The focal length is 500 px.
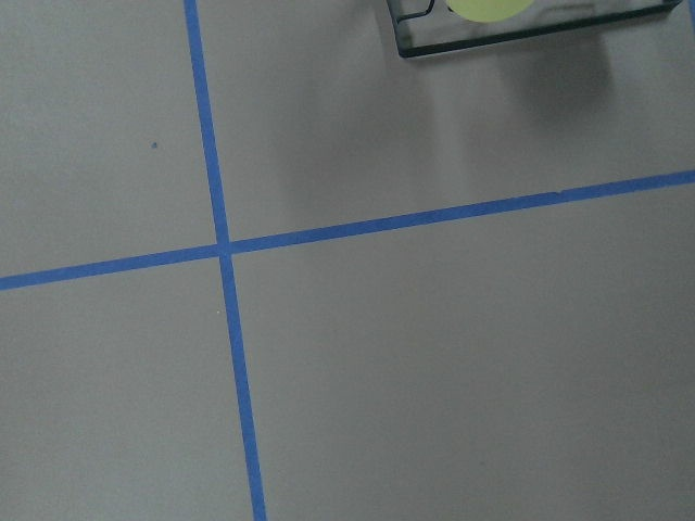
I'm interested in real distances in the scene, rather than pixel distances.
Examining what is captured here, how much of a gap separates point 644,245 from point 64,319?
0.466 metres

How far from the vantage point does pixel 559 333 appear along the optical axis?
39.7cm

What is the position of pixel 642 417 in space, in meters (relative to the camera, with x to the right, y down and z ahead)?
(0.230, 0.121, 0.393)

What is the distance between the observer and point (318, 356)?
400mm

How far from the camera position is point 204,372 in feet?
1.316

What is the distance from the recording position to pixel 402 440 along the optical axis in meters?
0.396

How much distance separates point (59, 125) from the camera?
41.2cm

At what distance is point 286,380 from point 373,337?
7.7cm

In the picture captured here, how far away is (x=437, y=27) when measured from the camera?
40.6 cm

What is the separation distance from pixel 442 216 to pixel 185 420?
0.261 metres

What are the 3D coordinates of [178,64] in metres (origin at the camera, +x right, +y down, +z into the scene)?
(-0.138, -0.162, 0.411)

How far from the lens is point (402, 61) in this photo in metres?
0.407

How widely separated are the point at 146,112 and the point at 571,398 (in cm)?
41.0

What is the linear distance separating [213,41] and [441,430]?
0.363 meters

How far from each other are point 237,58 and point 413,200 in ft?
0.605

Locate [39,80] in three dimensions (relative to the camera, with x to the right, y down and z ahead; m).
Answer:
(-0.254, -0.150, 0.413)

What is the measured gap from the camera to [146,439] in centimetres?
40.0

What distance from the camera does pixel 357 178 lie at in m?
0.405
